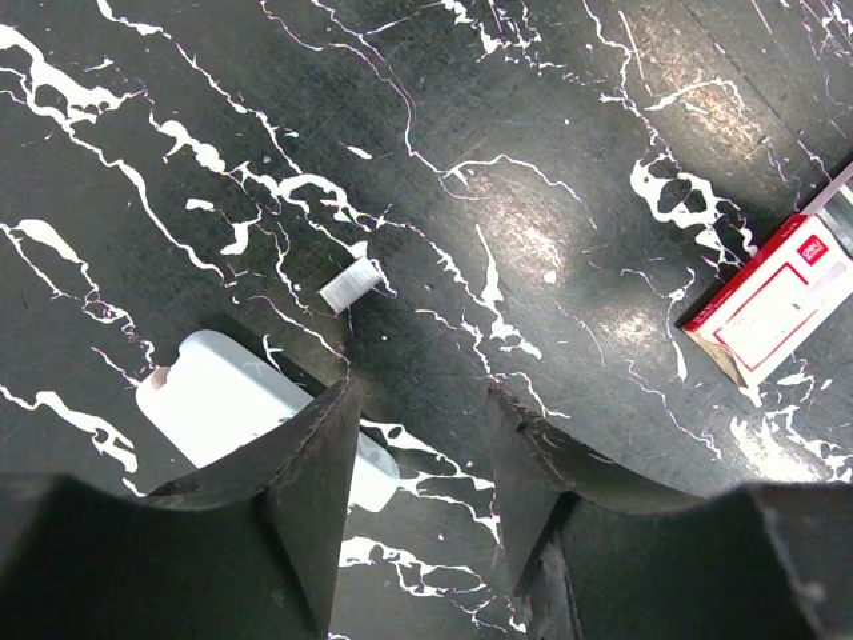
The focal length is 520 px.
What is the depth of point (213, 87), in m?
0.204
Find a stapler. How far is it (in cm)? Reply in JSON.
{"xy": [220, 394], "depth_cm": 19.9}
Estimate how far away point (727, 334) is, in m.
0.222
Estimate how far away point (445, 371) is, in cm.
23.1
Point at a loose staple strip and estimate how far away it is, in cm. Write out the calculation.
Location: (351, 284)
Edge pixels: (328, 303), (373, 266)
Size in pixels = sqrt((373 - 328)**2 + (303 - 266)**2) = 58 px
True size ~ 2.5 cm
Depth = focal length * true size / size in pixels = 520 * 2.5 / 58 = 22.4 cm
